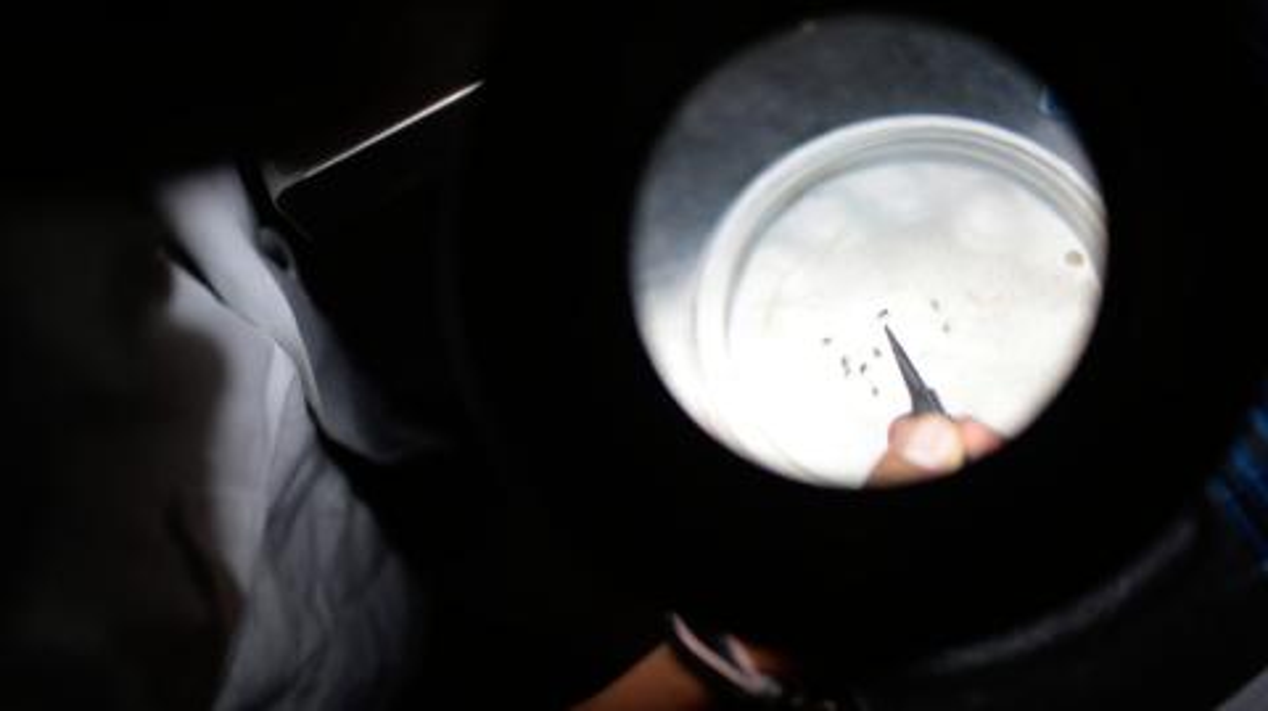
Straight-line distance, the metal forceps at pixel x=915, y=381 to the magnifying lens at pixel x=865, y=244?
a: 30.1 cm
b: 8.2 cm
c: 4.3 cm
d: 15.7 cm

c

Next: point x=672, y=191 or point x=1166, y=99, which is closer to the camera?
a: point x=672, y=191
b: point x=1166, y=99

b

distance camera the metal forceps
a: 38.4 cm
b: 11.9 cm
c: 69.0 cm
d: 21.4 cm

a

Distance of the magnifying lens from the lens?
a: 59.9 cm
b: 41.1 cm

b

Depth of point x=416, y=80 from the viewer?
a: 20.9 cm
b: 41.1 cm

b

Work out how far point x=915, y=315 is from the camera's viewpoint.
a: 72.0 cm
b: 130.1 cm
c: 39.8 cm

c

